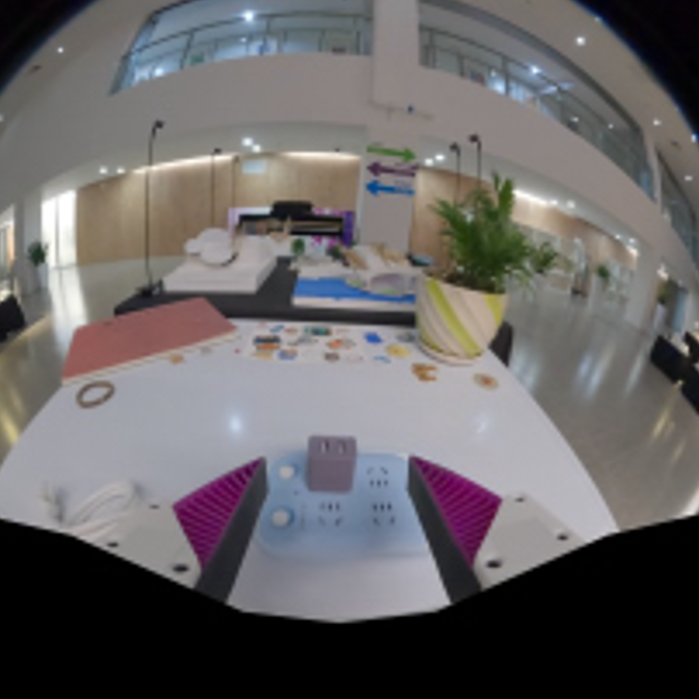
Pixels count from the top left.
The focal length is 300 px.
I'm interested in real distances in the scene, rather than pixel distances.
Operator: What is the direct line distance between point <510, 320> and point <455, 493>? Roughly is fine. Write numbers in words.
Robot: four hundred six centimetres
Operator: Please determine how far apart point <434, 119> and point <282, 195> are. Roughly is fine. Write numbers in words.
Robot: three hundred thirteen centimetres
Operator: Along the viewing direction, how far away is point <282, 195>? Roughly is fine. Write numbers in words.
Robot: four hundred ninety-one centimetres
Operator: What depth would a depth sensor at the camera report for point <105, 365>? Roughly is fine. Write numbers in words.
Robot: forty centimetres
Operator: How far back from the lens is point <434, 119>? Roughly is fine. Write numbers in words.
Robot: two hundred seventy-four centimetres
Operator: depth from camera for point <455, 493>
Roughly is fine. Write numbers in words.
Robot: eleven centimetres
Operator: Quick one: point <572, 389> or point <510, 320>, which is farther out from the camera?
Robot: point <510, 320>
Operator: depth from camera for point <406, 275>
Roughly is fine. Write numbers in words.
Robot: eighty-eight centimetres
